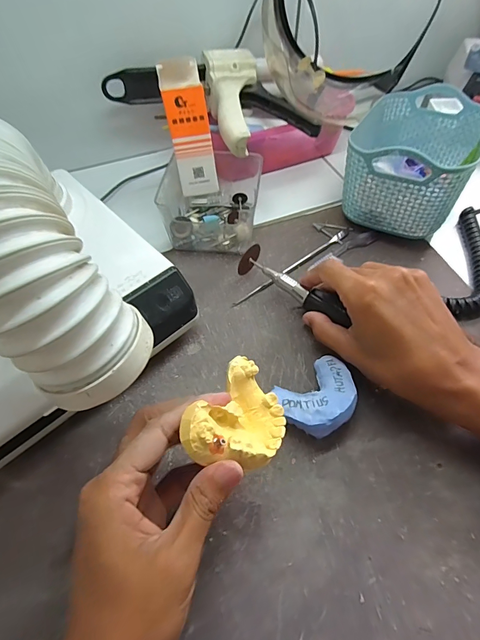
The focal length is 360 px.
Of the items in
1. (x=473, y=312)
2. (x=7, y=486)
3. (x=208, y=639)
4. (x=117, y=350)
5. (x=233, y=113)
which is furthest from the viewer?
(x=233, y=113)

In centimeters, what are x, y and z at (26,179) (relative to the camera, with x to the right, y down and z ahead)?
(-9.4, -6.2, 16.1)

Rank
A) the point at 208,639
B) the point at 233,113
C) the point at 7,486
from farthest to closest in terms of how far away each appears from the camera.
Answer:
the point at 233,113 → the point at 7,486 → the point at 208,639

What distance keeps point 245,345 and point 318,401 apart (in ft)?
0.29

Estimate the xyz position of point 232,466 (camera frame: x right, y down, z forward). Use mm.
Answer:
(-4, 77, 193)

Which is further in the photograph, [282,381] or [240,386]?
[282,381]

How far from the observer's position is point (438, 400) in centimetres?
24.2

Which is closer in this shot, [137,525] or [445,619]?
[137,525]

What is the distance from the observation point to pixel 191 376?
0.31 metres

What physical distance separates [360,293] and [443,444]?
13.4cm

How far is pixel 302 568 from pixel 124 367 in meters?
0.17

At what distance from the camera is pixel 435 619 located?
21.9 centimetres

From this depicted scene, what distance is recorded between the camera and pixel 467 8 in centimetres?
51.5

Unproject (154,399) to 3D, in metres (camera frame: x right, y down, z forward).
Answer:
(-0.069, 0.064, 0.295)

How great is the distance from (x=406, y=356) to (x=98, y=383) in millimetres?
191

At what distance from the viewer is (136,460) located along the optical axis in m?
0.19

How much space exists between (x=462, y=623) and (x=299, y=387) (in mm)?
173

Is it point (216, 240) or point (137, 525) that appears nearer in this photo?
point (137, 525)

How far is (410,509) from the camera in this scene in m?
0.26

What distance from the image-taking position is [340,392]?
0.27 metres

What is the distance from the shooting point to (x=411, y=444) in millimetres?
275

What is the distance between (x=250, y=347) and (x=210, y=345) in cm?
3.6

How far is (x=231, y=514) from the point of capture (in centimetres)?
24.7
